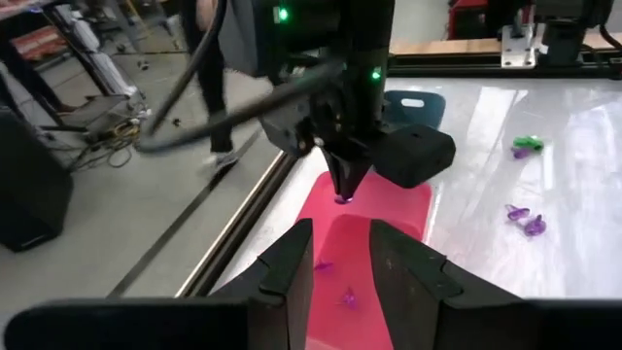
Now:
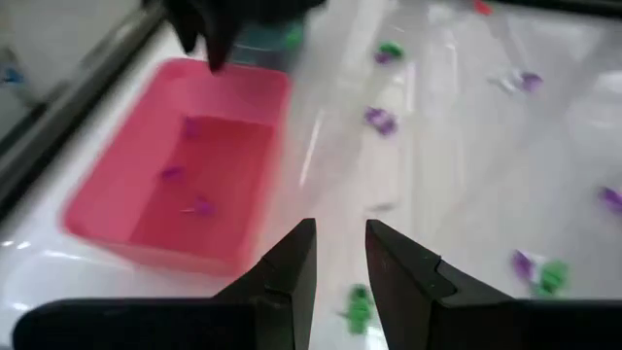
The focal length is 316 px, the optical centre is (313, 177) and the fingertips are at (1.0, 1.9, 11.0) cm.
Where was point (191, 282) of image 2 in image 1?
out of view
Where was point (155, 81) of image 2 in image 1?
[314, 190]
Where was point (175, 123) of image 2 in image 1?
[325, 222]
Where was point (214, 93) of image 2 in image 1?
[356, 196]
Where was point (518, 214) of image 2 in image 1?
out of view
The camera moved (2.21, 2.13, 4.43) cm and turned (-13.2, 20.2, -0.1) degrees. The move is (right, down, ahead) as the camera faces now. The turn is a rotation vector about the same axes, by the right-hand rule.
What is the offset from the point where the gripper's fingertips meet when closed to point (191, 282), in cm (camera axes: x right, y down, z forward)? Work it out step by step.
Same point in image 1: out of view, so can't triangulate
Estimated depth ~ 25.0 cm
Right of the camera = (x - centre x) * depth / focal length = (191 - 313) * 25.0 / 316 = -9.7 cm
Down from the camera = (y - centre y) * depth / focal length = (282 - 177) * 25.0 / 316 = 8.3 cm
From the fingertips = (right, down, depth) - fingertips = (-9.7, 8.3, 25.0) - (1.0, 1.9, 11.0) = (-10.7, 6.4, 14.0) cm
Would the fingertips close on that exact spot? no
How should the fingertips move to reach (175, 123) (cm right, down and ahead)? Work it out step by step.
Same point in image 1: (325, 222)
Lens distortion: small
Without the rotation = (325, 222) rotated by (13.2, -20.2, 0.1) degrees = (210, 148)
Disparity in x = 210 - 175 = 35 px
Pixels from centre = 210 - 313 = -103 px
Depth = (focal length * move right - pixels from centre * move ahead) / disparity = (316 * 2.21 - (-103) * 4.43) / 35 = (698.36 - (-456.29)) / 35 = 1154.65 / 35 = 33.0 cm
Right of the camera ~ -14.5 cm
Down from the camera ~ -5.7 cm
From the fingertips = (right, down, depth) - fingertips = (-14.5, -5.7, 33.0) - (1.0, 1.9, 11.0) = (-15.5, -7.6, 22.0) cm
Would the fingertips close on that exact spot? no
